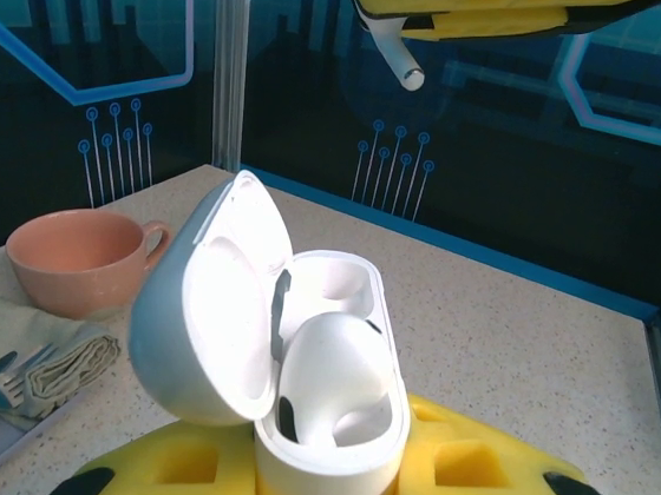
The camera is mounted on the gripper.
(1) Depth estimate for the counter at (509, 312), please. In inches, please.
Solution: 22.1 inches, roughly.
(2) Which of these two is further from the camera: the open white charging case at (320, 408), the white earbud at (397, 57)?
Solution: The white earbud, by depth.
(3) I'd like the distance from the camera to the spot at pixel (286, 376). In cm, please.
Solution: Roughly 6.2 centimetres.
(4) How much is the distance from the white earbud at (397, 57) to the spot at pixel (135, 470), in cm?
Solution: I get 12.4 centimetres.
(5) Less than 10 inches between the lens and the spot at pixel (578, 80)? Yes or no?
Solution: No.
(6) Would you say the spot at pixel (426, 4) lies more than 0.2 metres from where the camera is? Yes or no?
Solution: No.
